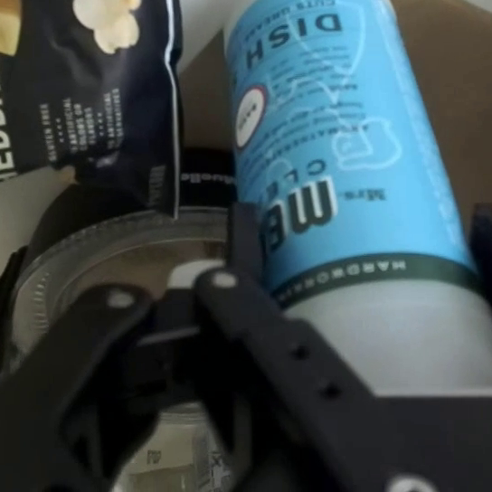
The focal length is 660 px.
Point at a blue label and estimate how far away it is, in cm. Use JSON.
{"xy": [343, 181], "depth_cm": 15.9}
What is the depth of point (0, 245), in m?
0.32
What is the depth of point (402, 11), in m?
0.25
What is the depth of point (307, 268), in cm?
14.9
